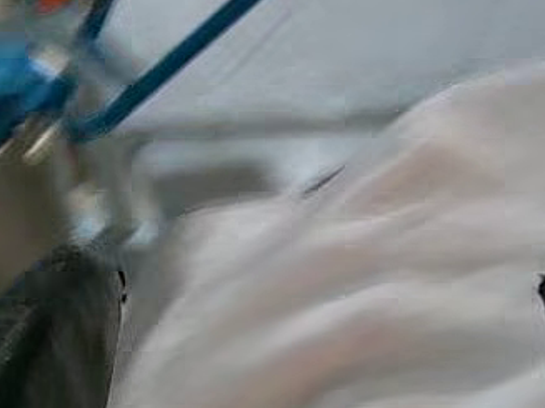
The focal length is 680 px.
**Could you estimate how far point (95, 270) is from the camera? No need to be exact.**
0.09 meters

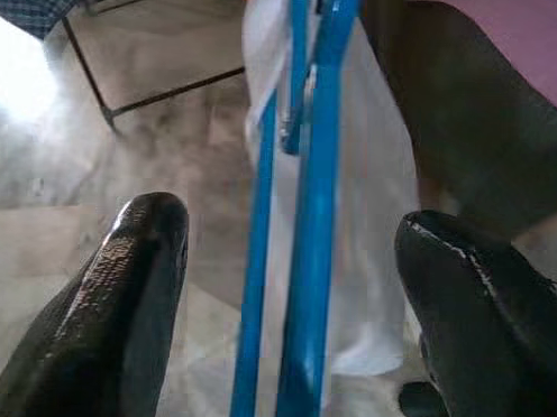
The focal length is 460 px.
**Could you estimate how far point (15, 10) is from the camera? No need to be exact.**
0.69 meters

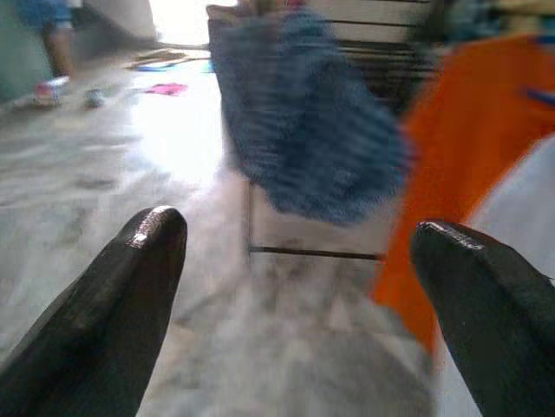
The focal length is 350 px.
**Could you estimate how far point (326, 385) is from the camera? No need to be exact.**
0.82 meters

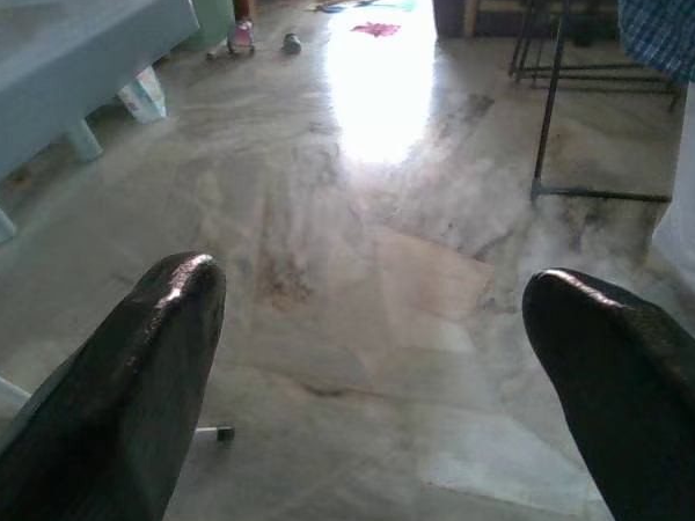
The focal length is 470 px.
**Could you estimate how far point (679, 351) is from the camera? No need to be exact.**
0.07 meters

